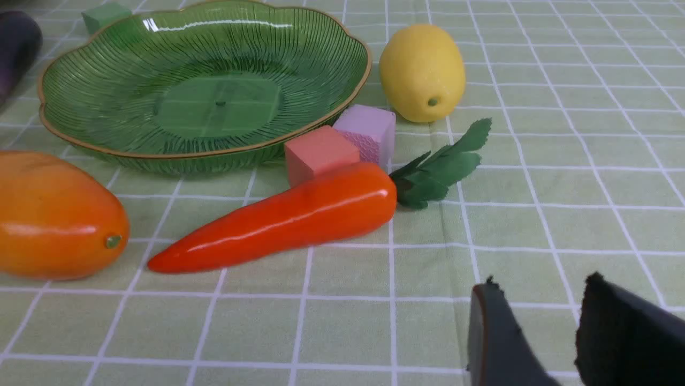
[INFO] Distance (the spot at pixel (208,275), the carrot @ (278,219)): 5.1 cm.
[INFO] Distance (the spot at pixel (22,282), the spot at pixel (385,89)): 27.1 cm.
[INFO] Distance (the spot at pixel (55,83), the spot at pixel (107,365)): 23.8 cm.
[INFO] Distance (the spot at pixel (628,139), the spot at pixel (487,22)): 22.5 cm.
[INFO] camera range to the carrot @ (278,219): 26.9 cm.
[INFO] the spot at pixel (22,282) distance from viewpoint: 27.2 cm.
